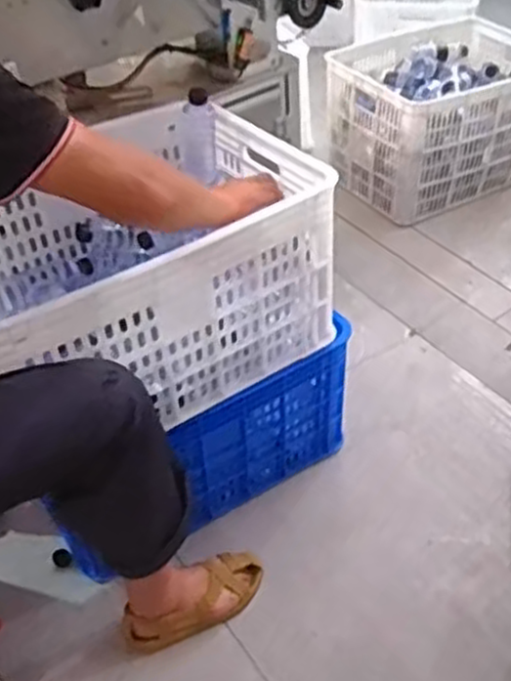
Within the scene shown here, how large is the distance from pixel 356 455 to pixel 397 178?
0.916 m

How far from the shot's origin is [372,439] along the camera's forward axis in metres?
1.577

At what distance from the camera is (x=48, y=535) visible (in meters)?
1.397

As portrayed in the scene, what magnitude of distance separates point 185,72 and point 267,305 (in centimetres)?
75.3

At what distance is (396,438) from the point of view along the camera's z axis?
5.174ft

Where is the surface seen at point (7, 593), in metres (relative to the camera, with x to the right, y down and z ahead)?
(-0.468, 0.482, 1.381)

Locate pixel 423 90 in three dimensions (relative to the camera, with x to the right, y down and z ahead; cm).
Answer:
(51.0, -74.5, 223.2)

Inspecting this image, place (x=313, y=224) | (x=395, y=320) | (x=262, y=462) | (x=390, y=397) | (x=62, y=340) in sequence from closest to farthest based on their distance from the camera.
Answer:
(x=62, y=340)
(x=313, y=224)
(x=262, y=462)
(x=390, y=397)
(x=395, y=320)

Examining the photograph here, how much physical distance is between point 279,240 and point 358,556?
62.3 cm

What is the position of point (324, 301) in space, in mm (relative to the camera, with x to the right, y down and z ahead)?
(122, -65, 1264)

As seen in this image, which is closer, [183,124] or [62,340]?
[62,340]

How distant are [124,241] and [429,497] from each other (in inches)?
31.02

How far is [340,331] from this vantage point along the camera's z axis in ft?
4.391

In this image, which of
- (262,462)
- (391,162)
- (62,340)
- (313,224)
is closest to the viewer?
(62,340)

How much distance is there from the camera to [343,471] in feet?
4.951

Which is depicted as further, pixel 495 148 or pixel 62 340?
pixel 495 148

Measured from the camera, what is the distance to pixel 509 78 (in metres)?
2.077

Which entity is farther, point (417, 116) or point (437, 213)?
point (437, 213)

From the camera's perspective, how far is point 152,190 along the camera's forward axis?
0.910 metres

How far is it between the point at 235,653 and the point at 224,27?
1.207 meters

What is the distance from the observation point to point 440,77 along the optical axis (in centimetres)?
215.8

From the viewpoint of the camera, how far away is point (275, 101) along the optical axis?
1669 mm

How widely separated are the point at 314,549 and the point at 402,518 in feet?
0.642
